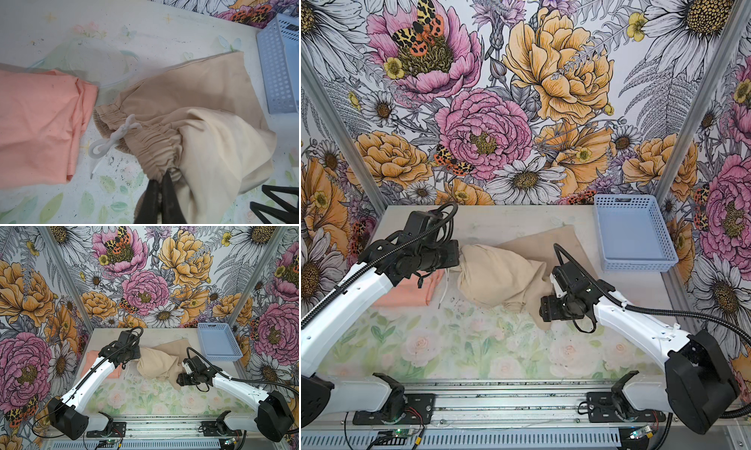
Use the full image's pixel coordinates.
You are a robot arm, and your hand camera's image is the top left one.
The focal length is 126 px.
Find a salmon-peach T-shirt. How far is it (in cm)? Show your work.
Position in the image: (28, 126)
Endpoints: (41, 73), (41, 183)
Apparent size = 183 - 73 = 110 px
Real size ≈ 20.4 cm
Distance = focal length · real size / apparent size = 126 · 20.4 / 110 = 23.4 cm
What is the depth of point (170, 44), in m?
0.40
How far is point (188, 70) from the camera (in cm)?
38.7
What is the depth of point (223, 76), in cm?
41.7
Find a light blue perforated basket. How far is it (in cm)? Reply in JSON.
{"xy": [276, 67], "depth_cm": 43.0}
